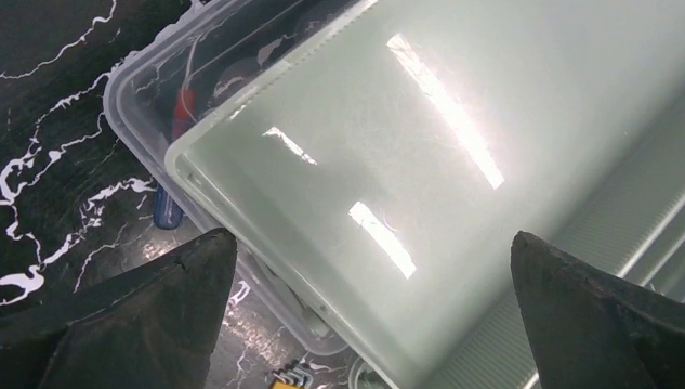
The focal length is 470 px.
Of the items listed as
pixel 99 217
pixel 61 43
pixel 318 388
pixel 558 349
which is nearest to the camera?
pixel 558 349

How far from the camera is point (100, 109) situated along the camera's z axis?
13.38 inches

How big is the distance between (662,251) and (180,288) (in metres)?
0.362

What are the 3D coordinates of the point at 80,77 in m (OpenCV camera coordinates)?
(-0.179, -0.080, 0.332)

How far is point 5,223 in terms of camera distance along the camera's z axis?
1.099 ft

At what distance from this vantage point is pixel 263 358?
16.44 inches

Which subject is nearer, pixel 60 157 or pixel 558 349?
pixel 558 349

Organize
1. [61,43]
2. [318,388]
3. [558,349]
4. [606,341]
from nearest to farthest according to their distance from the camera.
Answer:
[606,341]
[558,349]
[61,43]
[318,388]

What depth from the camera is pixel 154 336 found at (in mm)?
101

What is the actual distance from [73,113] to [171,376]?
28.5cm

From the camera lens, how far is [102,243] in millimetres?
357

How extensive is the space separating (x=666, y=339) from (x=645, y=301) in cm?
2.0

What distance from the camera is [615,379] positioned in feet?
0.268

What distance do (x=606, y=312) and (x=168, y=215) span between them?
0.333 meters

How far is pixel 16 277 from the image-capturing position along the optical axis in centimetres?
34.3

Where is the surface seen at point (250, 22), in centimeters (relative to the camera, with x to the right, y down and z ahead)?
(-6.9, -13.0, 35.6)

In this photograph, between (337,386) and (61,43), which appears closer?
(61,43)

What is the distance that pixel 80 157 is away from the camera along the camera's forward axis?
341 mm

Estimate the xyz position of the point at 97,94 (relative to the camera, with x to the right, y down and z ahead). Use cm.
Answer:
(-17.0, -7.0, 33.7)

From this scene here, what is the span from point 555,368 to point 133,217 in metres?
0.325

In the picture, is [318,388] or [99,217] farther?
[318,388]

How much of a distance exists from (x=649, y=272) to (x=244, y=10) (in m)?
0.363

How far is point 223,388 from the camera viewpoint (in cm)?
41.1
